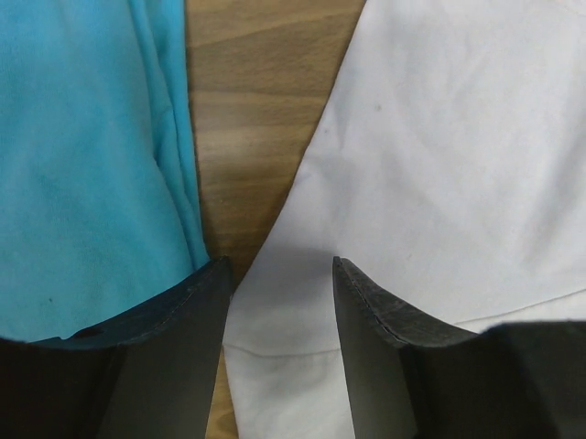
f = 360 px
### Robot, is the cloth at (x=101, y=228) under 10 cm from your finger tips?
Yes.

